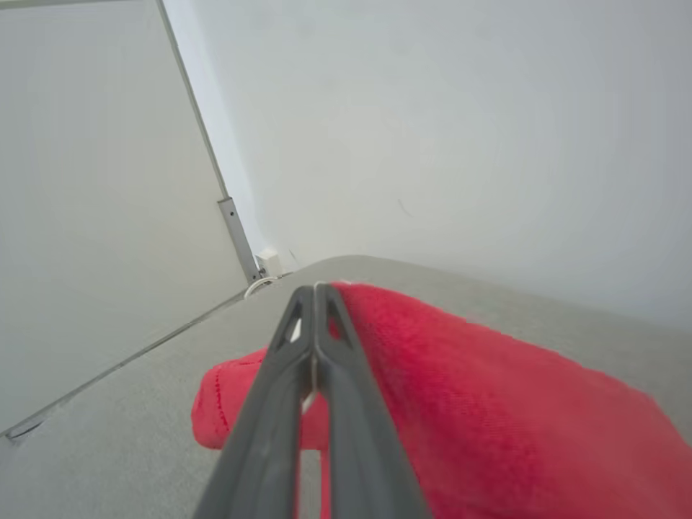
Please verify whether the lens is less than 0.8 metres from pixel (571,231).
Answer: Yes.
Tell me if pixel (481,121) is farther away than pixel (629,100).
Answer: Yes.
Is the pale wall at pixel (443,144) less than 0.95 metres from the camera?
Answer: Yes.
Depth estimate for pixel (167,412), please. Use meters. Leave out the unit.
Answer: 0.279
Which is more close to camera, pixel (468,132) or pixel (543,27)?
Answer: pixel (543,27)
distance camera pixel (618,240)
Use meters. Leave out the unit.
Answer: 0.384
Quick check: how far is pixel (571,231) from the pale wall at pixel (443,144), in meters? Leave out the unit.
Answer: 0.191
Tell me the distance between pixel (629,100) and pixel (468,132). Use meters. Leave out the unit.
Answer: 0.164
